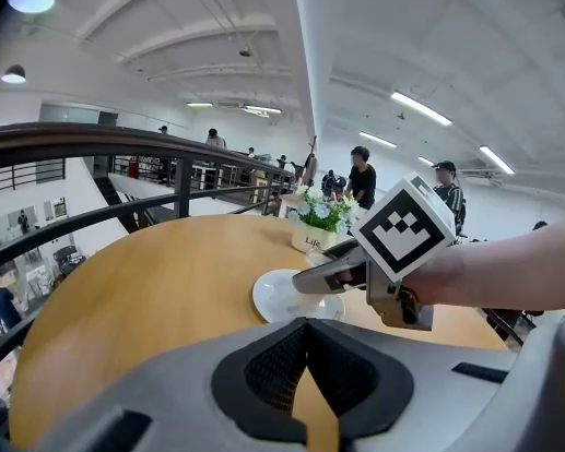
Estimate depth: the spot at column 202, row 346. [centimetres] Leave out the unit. 6.6
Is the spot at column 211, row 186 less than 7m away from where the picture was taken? Yes
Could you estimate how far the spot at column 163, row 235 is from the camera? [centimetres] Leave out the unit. 35.6
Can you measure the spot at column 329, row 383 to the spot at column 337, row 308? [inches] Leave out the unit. 7.4
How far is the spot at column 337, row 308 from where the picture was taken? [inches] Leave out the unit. 9.4
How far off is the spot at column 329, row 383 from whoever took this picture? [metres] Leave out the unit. 0.067
